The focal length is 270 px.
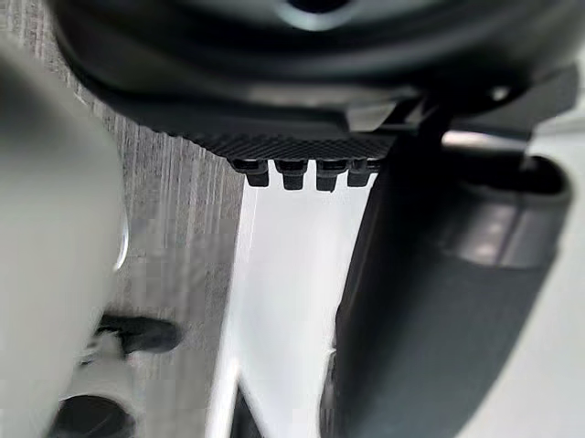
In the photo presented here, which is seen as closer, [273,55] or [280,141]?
[273,55]

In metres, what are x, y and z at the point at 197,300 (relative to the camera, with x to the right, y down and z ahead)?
(-0.249, 0.158, 0.635)

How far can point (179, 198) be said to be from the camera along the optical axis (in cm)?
57.6

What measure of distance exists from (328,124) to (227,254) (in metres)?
0.624

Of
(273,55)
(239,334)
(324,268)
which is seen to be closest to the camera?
(273,55)

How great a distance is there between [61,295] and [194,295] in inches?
19.35

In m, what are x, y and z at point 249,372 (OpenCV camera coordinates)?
(-0.107, 0.268, 0.523)

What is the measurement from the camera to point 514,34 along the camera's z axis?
0.132 ft

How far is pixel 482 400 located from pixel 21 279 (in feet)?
0.640

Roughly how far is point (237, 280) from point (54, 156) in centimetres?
48.9

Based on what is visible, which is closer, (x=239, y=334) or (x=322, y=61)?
(x=322, y=61)

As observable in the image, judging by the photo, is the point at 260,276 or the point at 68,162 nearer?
the point at 68,162

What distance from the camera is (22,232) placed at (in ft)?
0.434

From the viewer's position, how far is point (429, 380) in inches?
2.39

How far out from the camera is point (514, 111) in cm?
4.9

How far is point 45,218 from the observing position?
146mm

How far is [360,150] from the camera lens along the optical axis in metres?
0.071

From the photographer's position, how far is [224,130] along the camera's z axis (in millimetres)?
65

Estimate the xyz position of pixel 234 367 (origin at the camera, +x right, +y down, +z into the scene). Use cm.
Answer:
(-15.4, 29.4, 59.8)

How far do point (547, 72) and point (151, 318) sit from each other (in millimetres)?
695

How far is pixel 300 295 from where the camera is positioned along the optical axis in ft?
1.269

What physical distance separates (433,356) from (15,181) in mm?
191

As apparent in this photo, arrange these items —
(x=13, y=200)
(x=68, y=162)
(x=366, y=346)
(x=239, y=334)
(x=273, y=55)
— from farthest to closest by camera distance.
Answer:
(x=239, y=334), (x=68, y=162), (x=13, y=200), (x=366, y=346), (x=273, y=55)
